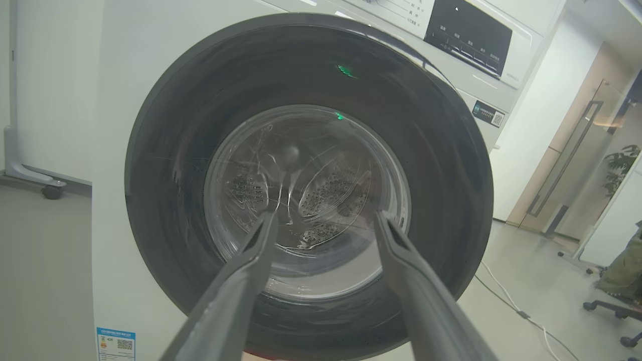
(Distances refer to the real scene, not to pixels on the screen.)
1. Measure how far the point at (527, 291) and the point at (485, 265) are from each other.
262 mm
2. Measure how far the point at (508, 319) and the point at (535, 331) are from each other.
131 mm
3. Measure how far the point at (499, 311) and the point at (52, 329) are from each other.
1644 mm
